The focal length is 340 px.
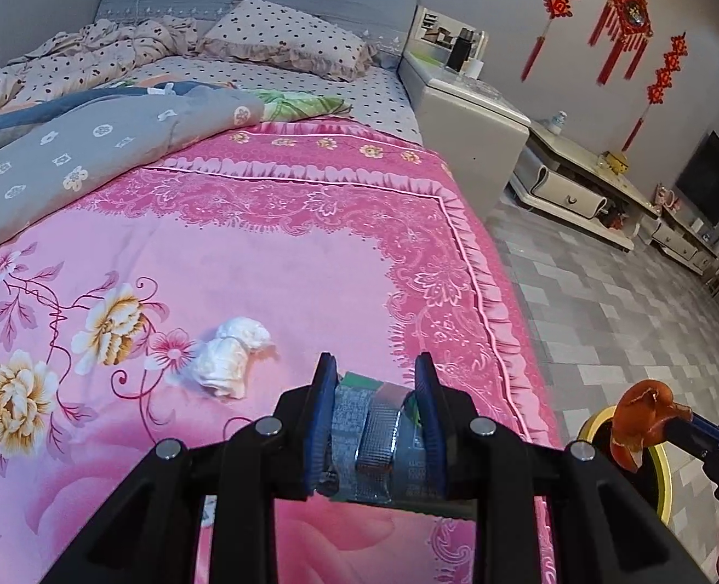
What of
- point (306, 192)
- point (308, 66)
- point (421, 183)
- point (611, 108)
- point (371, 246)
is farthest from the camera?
point (611, 108)

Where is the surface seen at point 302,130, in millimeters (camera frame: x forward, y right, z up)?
(639, -123, 334)

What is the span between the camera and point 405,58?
1.416 metres

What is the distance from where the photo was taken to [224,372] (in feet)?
0.820

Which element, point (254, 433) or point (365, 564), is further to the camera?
point (365, 564)

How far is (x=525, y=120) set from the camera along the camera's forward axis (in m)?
1.064

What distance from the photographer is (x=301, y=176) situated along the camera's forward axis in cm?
52.4

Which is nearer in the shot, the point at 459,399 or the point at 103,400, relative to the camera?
the point at 459,399

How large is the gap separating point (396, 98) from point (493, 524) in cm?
131.8

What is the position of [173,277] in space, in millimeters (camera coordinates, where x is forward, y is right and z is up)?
(334, -206, 14)

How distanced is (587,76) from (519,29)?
684 millimetres

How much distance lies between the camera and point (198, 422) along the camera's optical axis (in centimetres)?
24.5

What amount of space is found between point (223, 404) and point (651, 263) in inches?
136.21

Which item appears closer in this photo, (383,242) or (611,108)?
(383,242)

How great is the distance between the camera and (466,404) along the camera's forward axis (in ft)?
0.302

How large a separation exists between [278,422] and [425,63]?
169.2 cm

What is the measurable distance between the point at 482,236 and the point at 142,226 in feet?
1.676

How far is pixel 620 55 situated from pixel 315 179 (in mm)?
2796

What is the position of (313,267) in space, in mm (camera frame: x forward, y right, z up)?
(391, -54, 28)

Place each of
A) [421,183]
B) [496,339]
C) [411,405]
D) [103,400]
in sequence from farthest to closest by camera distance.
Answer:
[421,183] → [496,339] → [103,400] → [411,405]

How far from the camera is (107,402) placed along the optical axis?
0.224m

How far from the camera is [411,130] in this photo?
919 mm

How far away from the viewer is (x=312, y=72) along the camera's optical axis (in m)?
1.208
